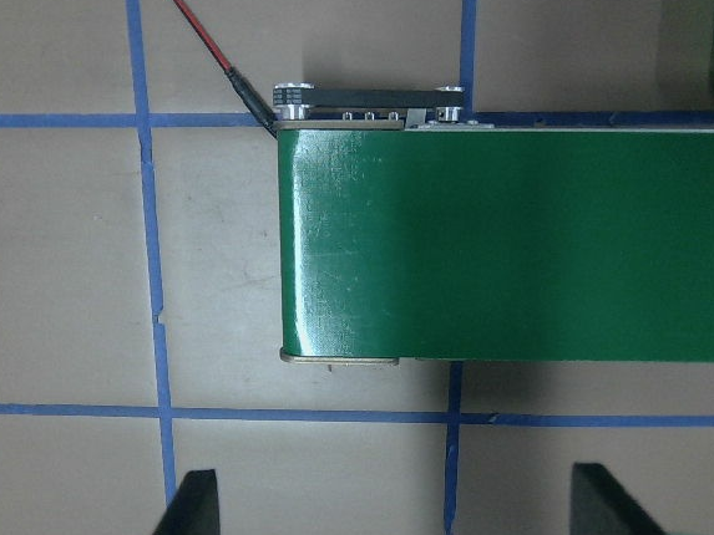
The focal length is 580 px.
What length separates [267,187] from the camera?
43.6 centimetres

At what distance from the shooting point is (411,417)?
1.561 feet

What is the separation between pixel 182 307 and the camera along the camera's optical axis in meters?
0.460

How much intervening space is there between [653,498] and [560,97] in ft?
1.113

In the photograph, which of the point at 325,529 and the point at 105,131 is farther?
the point at 325,529

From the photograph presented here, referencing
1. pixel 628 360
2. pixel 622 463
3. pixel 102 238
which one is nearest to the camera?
pixel 628 360

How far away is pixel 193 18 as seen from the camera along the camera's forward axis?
41.1 centimetres

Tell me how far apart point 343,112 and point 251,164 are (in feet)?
0.328

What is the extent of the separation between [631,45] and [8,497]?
625 mm

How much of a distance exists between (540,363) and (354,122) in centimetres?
24.7

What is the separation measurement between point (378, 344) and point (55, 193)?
276 millimetres

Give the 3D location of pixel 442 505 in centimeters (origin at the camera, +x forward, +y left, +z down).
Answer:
(49.3, -7.3, 20.4)

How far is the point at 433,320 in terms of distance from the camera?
380 mm

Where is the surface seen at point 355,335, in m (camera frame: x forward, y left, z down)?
(0.383, 0.001, 0.045)

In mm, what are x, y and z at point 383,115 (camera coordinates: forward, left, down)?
(372, -17, -98)

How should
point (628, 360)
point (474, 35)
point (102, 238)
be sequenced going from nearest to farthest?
point (628, 360)
point (474, 35)
point (102, 238)

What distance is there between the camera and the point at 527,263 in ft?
1.218

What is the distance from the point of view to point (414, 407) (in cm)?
47.4

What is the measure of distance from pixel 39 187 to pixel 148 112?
0.106 meters

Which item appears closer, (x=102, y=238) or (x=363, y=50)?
(x=363, y=50)

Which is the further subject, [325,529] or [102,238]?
[325,529]

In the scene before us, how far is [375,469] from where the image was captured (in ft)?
1.599

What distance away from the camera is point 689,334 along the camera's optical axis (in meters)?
0.377
